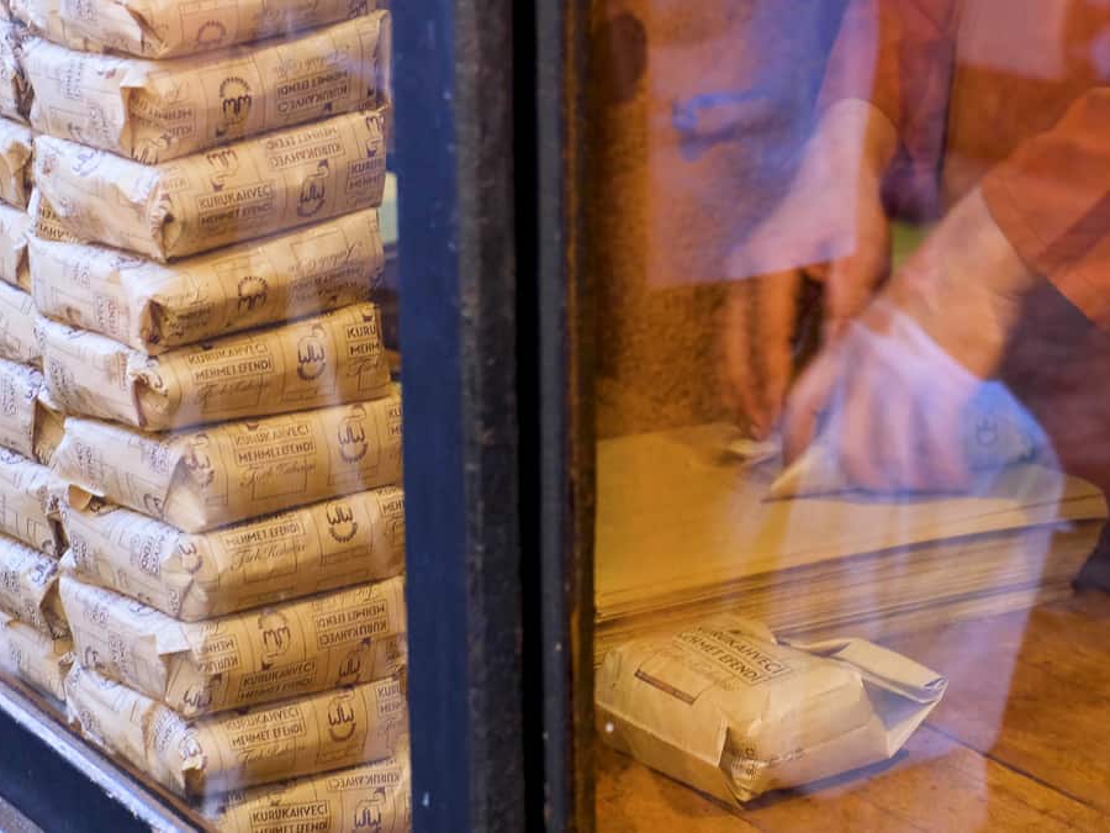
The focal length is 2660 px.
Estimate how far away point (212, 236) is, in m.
1.137
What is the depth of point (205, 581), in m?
1.162
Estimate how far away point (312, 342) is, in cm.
114.6
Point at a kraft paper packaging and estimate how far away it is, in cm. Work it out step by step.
Position in the image: (206, 89)
Opposite edges: (32, 110), (381, 68)
Apparent span = sqrt((381 - 32)**2 + (110 - 68)**2) = 352 px
Real span ~ 14.8 cm
Distance from the camera = focal length * real span / apparent span = 2660 * 14.8 / 352 = 111.8 cm
